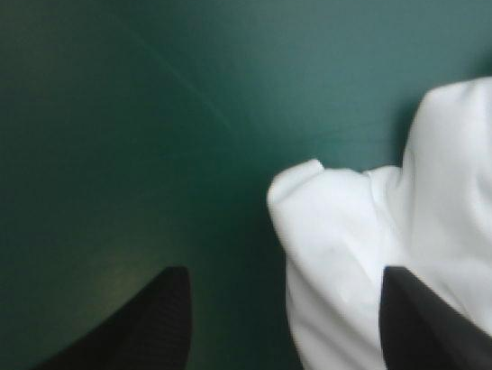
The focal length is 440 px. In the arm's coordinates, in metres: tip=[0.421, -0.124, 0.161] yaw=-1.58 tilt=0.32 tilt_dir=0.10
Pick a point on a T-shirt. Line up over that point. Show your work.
T-shirt: at (487, 194)
Going straight down, the gripper lands at: (293, 260)
Gap right in the image ≈ 0.069 m
Gap up in the image ≈ 0.023 m
Image right, in the arm's axes = (cos(yaw), sin(yaw)) = (cos(-1.58), sin(-1.58)) = (-0.009, -1.000)
Image up, in the arm's axes = (-sin(yaw), cos(yaw)) = (1.000, -0.009)
Move = gap right * image right + gap up * image up = 0.069 * (-0.009, -1.000) + 0.023 * (1.000, -0.009) = (0.022, -0.069) m
New position = tip + move = (0.421, -0.124) + (0.022, -0.069) = (0.443, -0.193) m
Length of the move = sqrt(0.022^2 + (-0.069)^2) = 0.072 m
Lined up already (within 0.02 m)? 0.072 >= 0.02, so no
